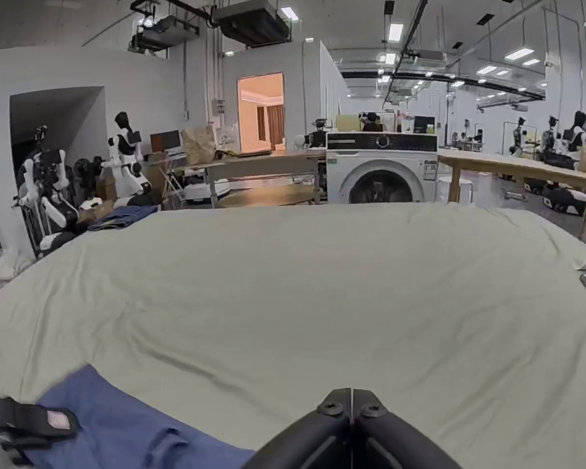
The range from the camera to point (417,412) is 0.221 m.
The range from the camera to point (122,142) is 3.318 m.
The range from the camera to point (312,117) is 5.991 m.
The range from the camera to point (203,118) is 5.794 m.
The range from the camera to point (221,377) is 0.307 m.
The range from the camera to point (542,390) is 0.192 m.
